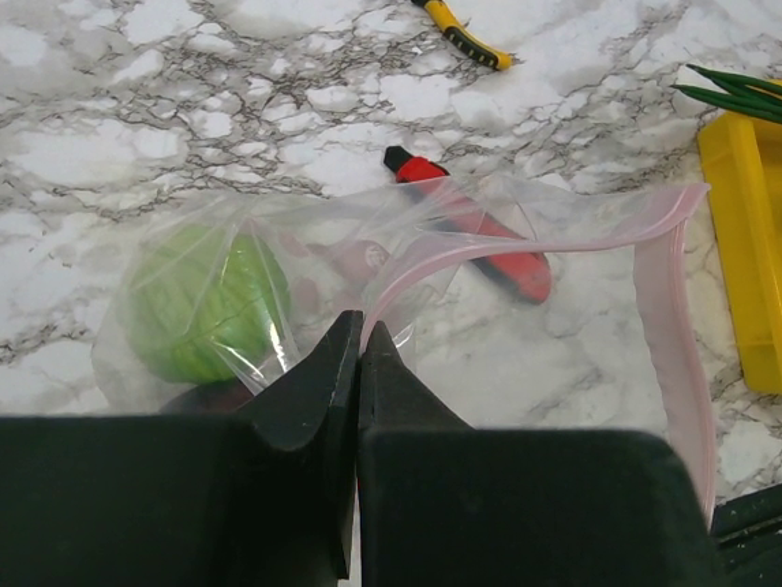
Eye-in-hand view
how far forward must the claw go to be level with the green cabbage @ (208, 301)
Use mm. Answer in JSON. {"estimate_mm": 94}
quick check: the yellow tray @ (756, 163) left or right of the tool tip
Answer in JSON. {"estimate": "right"}
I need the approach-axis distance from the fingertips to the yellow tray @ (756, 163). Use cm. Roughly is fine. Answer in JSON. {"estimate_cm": 22}
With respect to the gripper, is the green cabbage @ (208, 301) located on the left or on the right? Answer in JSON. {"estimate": "left"}
